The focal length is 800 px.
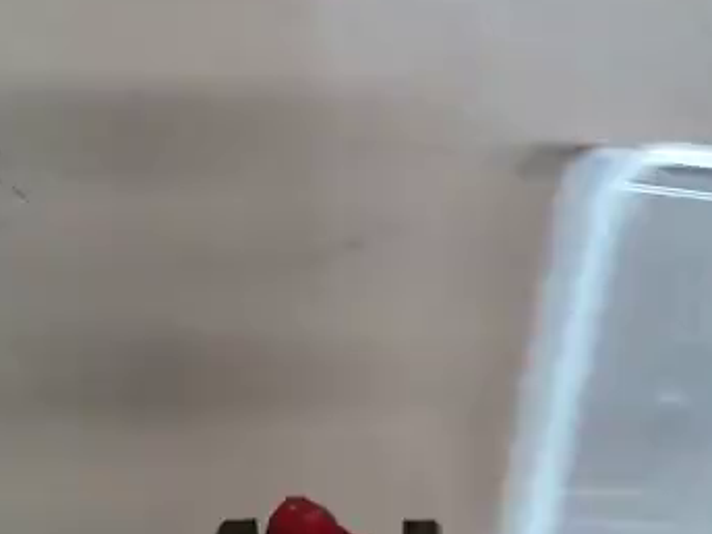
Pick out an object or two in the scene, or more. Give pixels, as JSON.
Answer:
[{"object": "clear box", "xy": [688, 417]}]

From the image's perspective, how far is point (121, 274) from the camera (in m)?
0.303

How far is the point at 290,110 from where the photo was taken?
11.32 inches

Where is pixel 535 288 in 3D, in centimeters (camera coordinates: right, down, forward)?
(6.8, 0.8, 30.2)

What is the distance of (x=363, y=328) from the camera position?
1.009 feet

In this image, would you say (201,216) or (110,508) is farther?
(110,508)

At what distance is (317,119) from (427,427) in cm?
12.7

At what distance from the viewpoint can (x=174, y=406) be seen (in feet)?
1.039

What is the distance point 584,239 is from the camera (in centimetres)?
29.6

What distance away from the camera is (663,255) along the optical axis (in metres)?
0.297

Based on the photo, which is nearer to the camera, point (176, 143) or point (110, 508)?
point (176, 143)

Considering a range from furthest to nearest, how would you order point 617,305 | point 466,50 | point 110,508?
point 110,508
point 617,305
point 466,50

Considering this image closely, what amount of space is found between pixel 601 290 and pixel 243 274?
0.135 m

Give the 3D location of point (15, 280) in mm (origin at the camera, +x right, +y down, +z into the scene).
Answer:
(-128, 5, 305)

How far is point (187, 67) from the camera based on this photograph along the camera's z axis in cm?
28.4

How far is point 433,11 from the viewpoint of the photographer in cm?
27.8

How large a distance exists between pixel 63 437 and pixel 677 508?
250 mm
